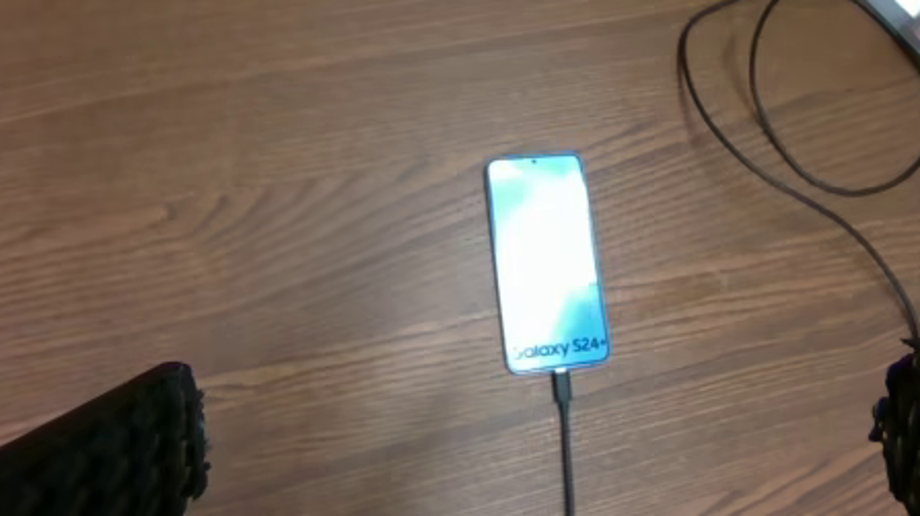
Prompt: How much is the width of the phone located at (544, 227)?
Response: 0.08 m.

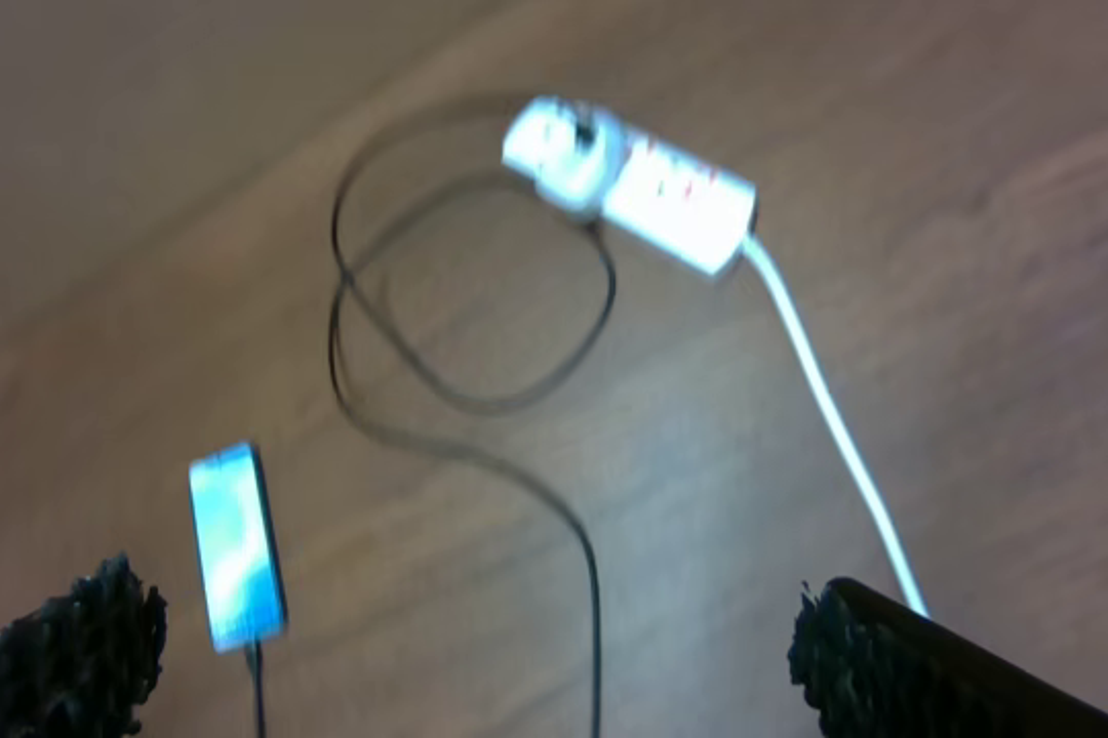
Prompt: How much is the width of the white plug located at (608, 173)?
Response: 0.07 m.

